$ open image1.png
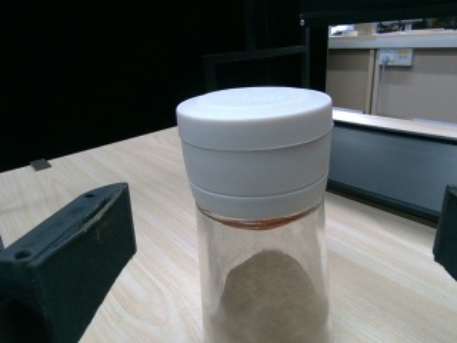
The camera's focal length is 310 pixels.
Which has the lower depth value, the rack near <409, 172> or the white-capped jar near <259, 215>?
The white-capped jar.
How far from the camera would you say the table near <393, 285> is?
0.203 m.
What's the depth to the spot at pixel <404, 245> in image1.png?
0.238 m.
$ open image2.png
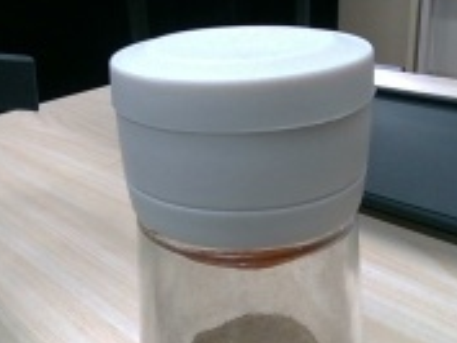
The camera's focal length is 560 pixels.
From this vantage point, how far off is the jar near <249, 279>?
0.115 m.
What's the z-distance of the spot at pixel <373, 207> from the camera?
0.346 m.
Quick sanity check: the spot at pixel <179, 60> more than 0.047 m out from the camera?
Yep.
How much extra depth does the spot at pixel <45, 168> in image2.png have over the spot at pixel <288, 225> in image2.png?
0.311 m.
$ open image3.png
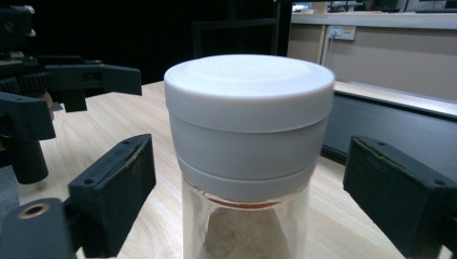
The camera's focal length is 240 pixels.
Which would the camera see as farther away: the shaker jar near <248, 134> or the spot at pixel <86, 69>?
The spot at pixel <86, 69>.
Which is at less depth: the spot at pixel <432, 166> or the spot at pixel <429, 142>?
The spot at pixel <432, 166>.
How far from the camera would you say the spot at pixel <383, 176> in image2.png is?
0.372 m.
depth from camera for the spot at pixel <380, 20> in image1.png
0.388 m.
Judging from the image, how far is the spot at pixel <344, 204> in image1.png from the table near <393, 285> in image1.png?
0.106 m.
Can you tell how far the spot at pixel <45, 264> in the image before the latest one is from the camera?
0.301 m.
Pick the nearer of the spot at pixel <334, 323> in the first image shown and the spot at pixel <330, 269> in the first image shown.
The spot at pixel <334, 323> in the first image shown.
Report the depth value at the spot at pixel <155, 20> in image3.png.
1.185 m.
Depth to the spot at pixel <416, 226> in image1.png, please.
0.258 m.
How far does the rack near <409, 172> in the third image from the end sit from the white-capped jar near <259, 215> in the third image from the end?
0.311 m.
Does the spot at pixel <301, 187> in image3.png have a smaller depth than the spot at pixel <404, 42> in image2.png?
Yep.
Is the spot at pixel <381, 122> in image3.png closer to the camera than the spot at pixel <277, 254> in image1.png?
Nope.
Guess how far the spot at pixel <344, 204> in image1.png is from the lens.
0.300 m.
